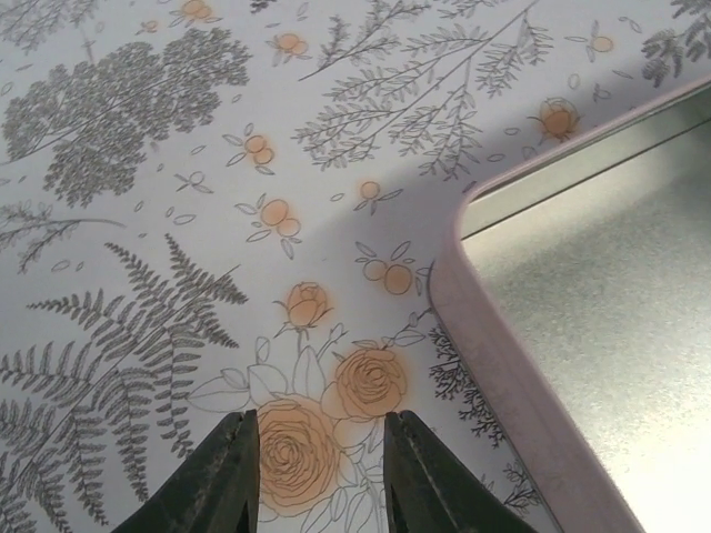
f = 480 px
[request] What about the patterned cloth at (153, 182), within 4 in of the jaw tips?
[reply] No.
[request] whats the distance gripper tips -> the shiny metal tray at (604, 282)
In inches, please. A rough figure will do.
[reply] 6 in away.
